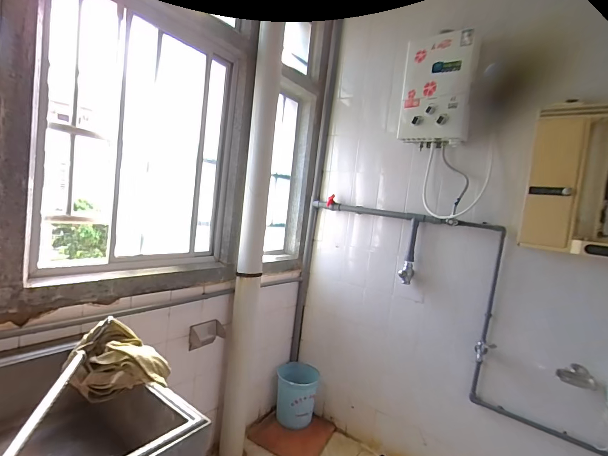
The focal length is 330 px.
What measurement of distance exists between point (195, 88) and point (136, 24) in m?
0.264

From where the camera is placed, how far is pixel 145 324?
1205mm

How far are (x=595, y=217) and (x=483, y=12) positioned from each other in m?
0.922

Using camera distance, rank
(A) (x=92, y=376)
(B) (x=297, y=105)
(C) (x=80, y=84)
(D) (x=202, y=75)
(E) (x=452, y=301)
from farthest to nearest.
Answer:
1. (B) (x=297, y=105)
2. (E) (x=452, y=301)
3. (D) (x=202, y=75)
4. (C) (x=80, y=84)
5. (A) (x=92, y=376)

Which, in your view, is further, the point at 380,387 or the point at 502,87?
the point at 380,387

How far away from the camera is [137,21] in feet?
3.586

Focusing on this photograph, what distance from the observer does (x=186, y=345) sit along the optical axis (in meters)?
1.367

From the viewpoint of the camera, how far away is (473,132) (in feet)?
4.827

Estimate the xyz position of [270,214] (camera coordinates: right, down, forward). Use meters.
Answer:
(-0.188, -0.078, 1.849)

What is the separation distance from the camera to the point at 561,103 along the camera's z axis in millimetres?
1271

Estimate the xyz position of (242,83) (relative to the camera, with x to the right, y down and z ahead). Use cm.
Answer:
(-26.7, -62.2, 141.7)

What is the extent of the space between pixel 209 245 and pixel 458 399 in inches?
50.95

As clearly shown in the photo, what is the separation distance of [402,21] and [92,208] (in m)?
1.698

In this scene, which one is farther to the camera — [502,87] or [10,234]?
[502,87]

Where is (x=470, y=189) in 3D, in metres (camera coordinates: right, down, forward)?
(0.753, -0.175, 1.483)

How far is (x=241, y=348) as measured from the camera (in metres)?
1.541

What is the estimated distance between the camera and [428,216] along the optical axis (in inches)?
59.96

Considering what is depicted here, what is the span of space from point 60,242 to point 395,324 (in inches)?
56.84

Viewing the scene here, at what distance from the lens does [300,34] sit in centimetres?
181.3

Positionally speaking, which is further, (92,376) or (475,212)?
(475,212)

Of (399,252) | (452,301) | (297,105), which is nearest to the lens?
(452,301)

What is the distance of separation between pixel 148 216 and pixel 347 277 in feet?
3.553

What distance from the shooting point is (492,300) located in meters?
1.383
